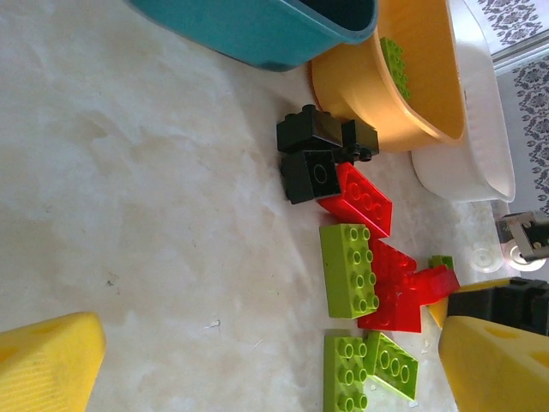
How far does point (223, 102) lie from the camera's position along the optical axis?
0.204 meters

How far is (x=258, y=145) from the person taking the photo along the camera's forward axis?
217 mm

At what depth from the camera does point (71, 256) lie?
13.5cm

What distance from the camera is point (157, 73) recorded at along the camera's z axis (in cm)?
17.7

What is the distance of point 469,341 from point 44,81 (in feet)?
0.579

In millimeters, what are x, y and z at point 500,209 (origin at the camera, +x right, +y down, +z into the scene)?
(418, 0, 602)

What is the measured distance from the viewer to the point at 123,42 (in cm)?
16.7

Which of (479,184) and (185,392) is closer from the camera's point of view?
(185,392)

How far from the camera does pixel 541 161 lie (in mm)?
685

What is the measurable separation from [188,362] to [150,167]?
3.75 inches

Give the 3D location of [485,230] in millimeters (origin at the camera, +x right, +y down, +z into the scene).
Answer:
(334, 33, 516)

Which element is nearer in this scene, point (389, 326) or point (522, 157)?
point (389, 326)

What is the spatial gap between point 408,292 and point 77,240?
22.2cm

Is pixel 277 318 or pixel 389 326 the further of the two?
pixel 389 326

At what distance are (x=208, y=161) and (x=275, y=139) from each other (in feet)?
0.197

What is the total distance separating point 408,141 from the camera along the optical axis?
27.9 centimetres

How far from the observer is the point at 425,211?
0.378 meters

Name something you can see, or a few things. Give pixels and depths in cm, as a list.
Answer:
- teal tub [258, 26]: 17.1 cm
- orange tub [369, 95]: 23.2 cm
